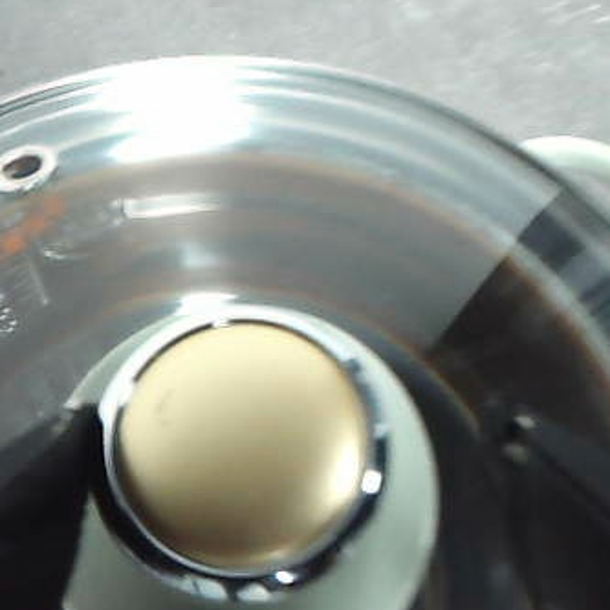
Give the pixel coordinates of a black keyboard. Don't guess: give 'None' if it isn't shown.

None

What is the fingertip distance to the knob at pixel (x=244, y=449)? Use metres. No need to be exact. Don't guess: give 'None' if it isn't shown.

0.01 m, roughly.

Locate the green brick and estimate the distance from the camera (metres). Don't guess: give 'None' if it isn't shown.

None

